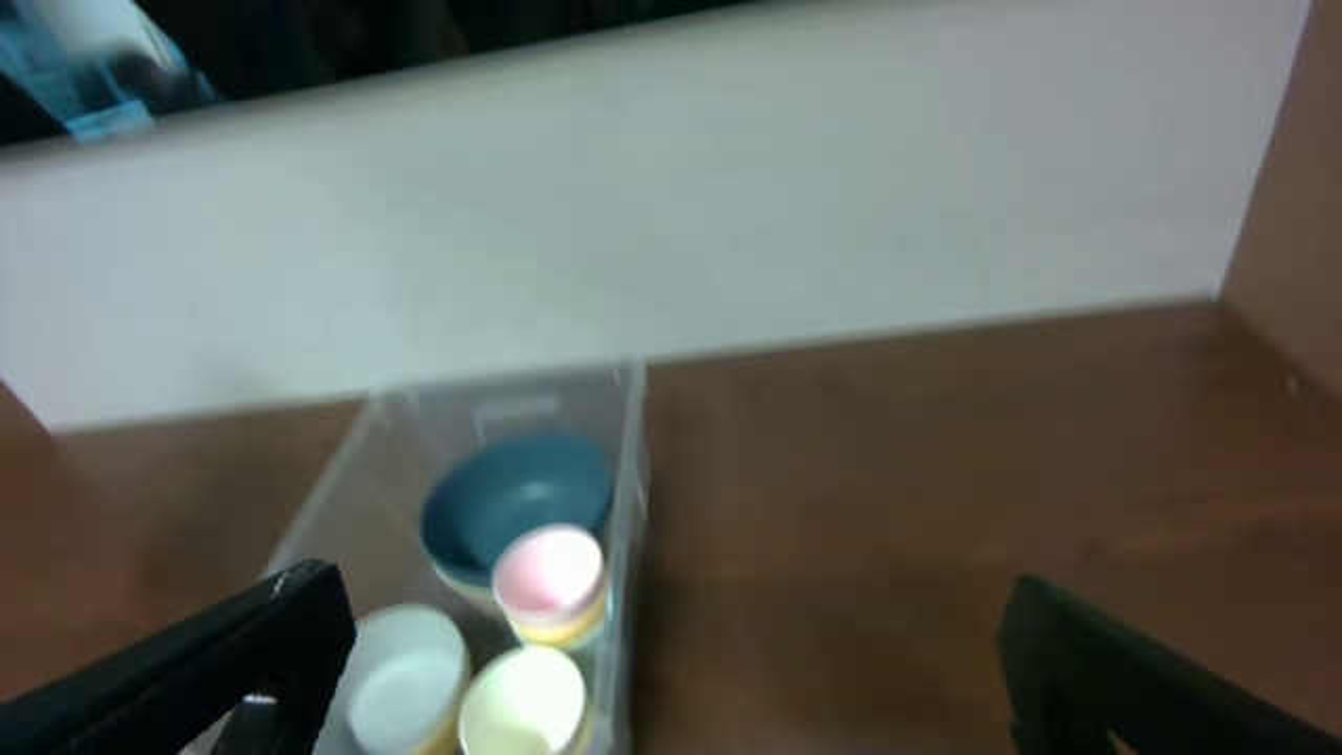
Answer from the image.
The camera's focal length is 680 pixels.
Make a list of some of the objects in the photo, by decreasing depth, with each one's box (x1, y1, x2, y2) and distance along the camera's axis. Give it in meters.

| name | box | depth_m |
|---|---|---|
| blue bowl | [421, 432, 612, 589] | 0.646 |
| clear plastic bin | [266, 361, 648, 755] | 0.593 |
| white cup | [327, 604, 470, 755] | 0.536 |
| pink cup | [493, 524, 606, 638] | 0.494 |
| white cup | [459, 646, 591, 755] | 0.430 |

